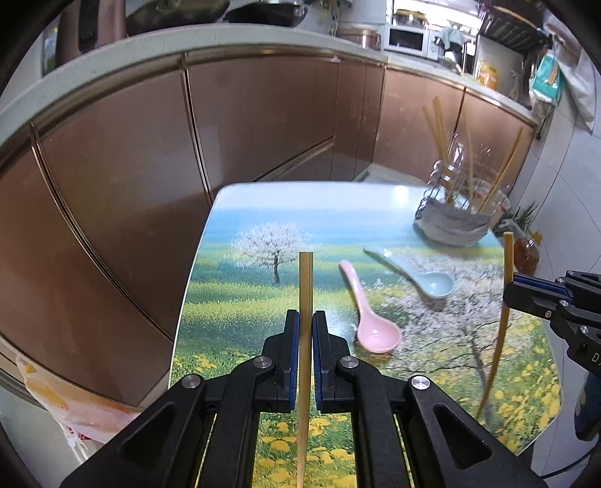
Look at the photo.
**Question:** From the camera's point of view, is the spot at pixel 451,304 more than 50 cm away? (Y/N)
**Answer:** N

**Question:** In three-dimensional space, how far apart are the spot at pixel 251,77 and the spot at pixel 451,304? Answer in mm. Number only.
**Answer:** 550

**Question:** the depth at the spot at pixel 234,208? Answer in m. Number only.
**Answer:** 0.409

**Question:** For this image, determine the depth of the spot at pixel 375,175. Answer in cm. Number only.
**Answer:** 141.3

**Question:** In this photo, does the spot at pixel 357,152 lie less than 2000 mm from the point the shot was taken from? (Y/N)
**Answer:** Y

